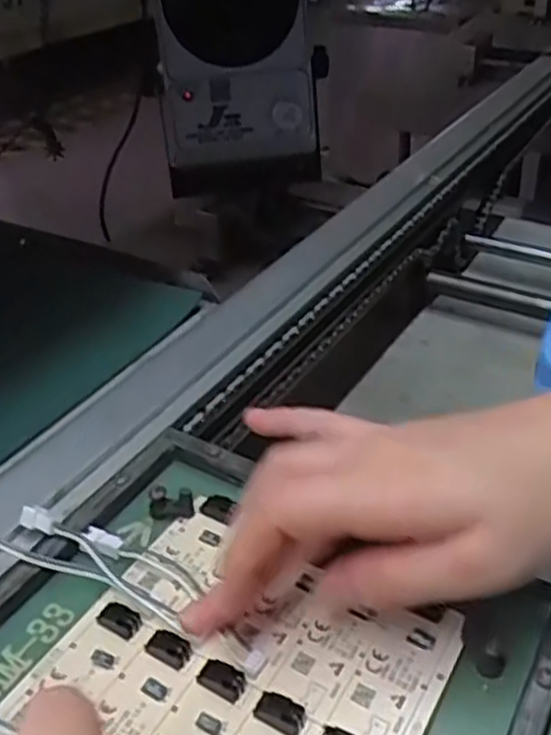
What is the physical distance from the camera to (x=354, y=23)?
1316mm

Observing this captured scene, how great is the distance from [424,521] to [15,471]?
20.5 cm

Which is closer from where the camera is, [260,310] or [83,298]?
[260,310]

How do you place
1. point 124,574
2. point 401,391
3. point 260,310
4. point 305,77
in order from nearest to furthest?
1. point 124,574
2. point 260,310
3. point 401,391
4. point 305,77

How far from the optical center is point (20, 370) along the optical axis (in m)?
0.457

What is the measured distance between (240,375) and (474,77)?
2.513 ft

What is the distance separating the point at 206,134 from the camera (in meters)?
0.681

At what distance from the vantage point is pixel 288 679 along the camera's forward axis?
275 mm

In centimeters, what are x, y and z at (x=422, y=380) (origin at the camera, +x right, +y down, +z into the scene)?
(10.9, 1.0, 55.8)

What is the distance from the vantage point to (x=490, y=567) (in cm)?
24.6

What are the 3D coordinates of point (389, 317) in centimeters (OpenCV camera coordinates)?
(10.1, -4.4, 65.9)

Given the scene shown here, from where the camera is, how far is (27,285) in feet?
1.667

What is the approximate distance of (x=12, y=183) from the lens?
2.006m

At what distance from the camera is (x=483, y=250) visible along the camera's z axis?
2.206 feet

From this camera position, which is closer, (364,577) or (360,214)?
(364,577)

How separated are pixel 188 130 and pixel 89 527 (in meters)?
0.458

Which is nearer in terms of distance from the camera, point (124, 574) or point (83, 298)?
point (124, 574)

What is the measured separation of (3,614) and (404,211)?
0.389 metres

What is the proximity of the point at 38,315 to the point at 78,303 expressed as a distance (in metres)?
0.027

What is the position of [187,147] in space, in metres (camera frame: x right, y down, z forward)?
(-0.083, -0.206, 0.693)

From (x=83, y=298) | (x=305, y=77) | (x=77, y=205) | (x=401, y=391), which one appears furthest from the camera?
(x=77, y=205)

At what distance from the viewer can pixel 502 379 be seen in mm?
560
